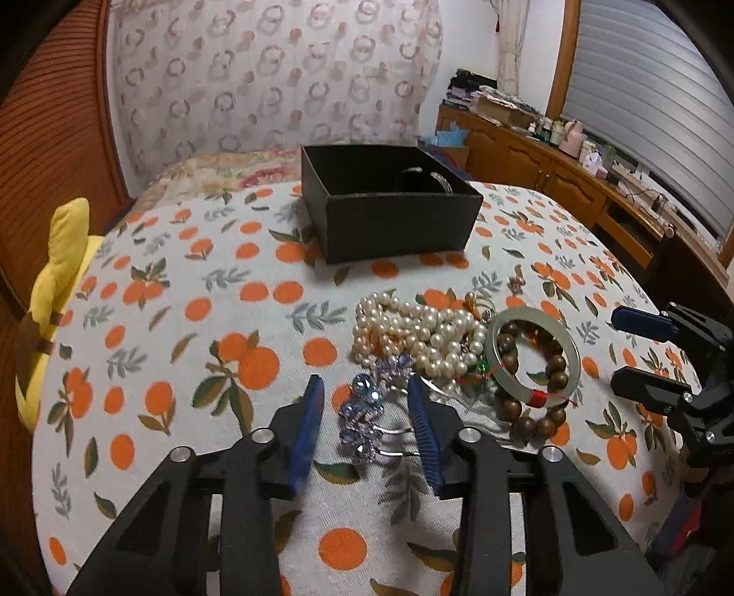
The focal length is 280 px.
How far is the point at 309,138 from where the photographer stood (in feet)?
5.727

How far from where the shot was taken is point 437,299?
0.199 meters

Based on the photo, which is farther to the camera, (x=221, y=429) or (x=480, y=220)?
(x=480, y=220)

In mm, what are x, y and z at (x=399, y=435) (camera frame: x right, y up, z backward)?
(17, -62, -132)

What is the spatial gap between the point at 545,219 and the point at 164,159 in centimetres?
222.2

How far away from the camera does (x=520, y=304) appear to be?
206 millimetres

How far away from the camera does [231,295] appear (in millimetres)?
181

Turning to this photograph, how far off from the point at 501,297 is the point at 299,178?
3.230 ft

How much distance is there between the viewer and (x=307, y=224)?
24.6cm

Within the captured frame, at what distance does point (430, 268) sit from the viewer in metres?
0.220

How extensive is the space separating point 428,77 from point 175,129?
1.869 meters

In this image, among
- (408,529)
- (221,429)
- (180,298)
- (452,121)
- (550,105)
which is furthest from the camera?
(452,121)

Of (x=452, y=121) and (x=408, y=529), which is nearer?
(x=408, y=529)

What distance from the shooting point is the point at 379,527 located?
0.100m

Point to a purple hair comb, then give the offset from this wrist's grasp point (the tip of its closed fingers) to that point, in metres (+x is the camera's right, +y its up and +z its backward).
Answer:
(367, 413), offset (0.001, -0.013, 0.003)

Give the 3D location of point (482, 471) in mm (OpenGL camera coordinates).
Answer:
(30, -41, -61)

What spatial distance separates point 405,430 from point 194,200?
1.071ft

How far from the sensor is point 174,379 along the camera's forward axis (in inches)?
5.29
